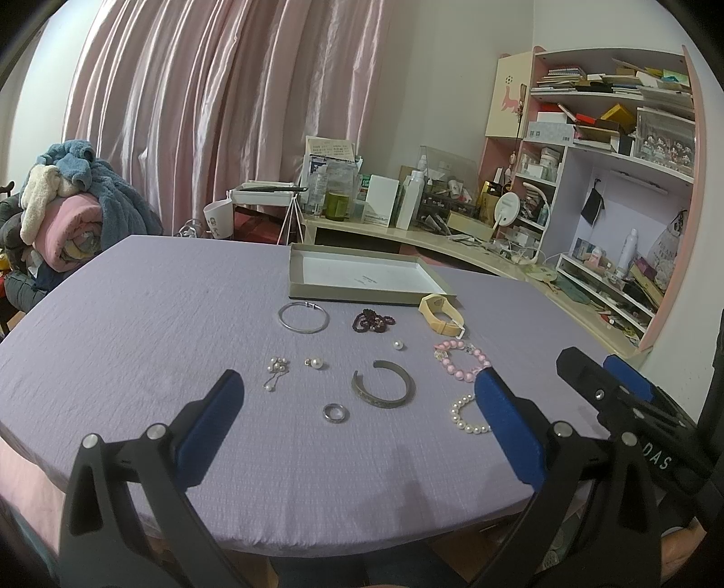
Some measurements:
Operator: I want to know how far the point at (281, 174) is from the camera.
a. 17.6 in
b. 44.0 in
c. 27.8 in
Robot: b
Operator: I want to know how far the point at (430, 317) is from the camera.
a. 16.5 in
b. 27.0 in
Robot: a
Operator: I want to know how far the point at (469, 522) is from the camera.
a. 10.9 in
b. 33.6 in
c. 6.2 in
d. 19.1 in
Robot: c
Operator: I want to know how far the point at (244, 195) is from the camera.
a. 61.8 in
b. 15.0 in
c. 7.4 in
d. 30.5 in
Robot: d
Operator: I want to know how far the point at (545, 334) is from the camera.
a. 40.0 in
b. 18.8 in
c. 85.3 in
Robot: b
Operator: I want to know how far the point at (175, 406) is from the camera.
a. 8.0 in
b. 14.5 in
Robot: a
